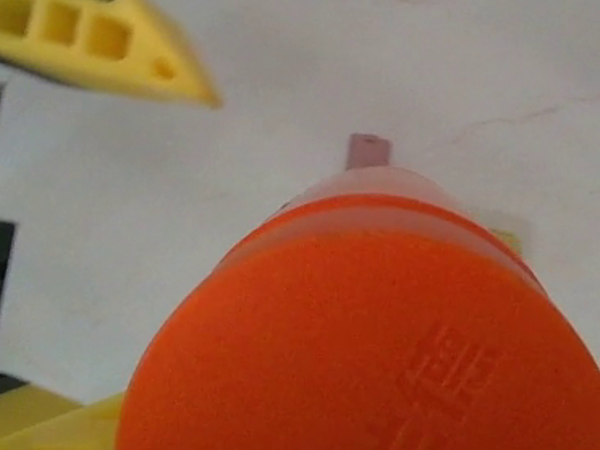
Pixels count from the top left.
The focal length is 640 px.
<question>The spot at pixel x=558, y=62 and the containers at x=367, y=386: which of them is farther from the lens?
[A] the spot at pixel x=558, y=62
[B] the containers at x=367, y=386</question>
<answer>A</answer>
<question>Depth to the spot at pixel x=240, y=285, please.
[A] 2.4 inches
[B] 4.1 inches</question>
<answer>A</answer>
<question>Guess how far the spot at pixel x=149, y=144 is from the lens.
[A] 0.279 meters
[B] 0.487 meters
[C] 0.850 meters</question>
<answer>B</answer>
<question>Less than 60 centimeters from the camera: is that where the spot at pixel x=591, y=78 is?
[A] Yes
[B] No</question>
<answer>A</answer>
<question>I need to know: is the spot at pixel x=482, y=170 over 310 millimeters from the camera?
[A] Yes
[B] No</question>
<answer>A</answer>
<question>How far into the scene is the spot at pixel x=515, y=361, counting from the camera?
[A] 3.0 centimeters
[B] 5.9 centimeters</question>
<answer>B</answer>
